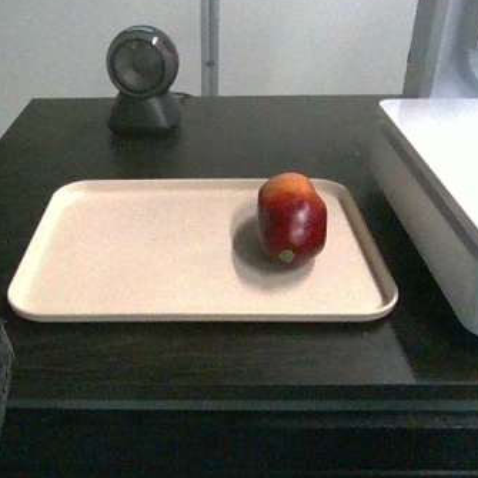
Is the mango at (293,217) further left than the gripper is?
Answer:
No.
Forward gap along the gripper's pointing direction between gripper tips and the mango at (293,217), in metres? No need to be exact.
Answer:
0.32
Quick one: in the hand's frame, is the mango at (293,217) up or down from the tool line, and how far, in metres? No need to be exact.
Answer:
down 0.16
